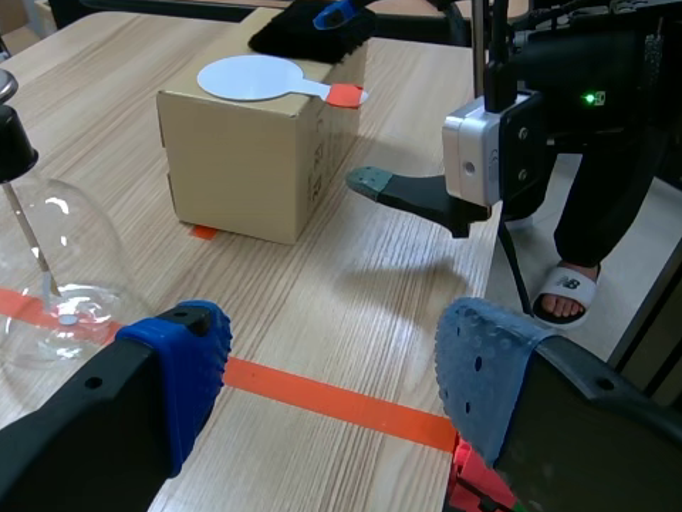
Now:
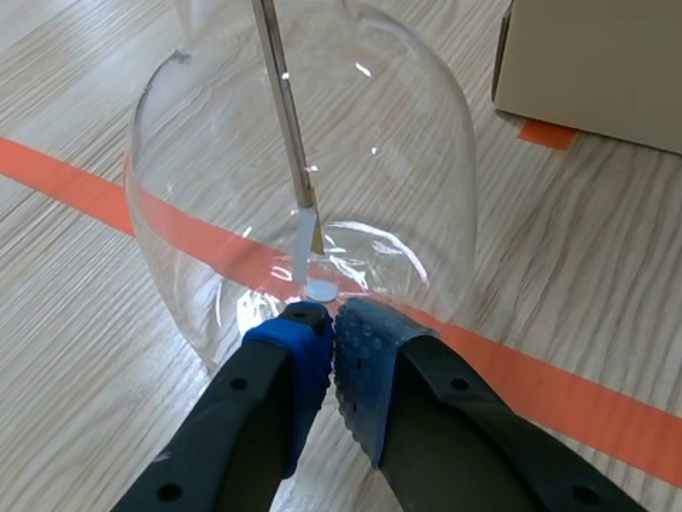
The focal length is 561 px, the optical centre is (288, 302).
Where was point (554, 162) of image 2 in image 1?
[204, 246]
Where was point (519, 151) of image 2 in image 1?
[187, 241]
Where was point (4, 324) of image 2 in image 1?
out of view
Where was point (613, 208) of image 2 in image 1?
[227, 267]
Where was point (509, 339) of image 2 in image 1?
hidden
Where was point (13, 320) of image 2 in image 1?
out of view
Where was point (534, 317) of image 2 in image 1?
hidden
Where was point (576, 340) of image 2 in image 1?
hidden
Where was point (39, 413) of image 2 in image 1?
out of view
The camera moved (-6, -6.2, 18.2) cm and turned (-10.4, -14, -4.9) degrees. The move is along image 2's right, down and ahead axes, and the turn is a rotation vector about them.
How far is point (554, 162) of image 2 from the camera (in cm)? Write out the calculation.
Match in image 1: (204, 246)
Lens distortion: small
Without the rotation = (204, 246) rotated by (10.4, 14, 4.9) degrees = (351, 139)
Parallax in x = 351 - 554 = -203 px
Pixels from centre = 351 - 288 = 63 px
Depth = (focal length * move right - pixels from centre * move ahead) / parallax = (561 * (-6) - 63 * 18.2) / (-203) = (-3366 - 1146.6) / (-203) = -4512.6 / (-203) = 22.2 cm
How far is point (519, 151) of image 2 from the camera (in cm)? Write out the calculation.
Match in image 1: (187, 241)
Lens distortion: small
Without the rotation = (187, 241) rotated by (10.4, 14, 4.9) degrees = (334, 133)
Parallax in x = 334 - 519 = -185 px
Pixels from centre = 334 - 288 = 46 px
Depth = (focal length * move right - pixels from centre * move ahead) / parallax = (561 * (-6) - 46 * 18.2) / (-185) = (-3366 - 837.2) / (-185) = -4203.2 / (-185) = 22.7 cm
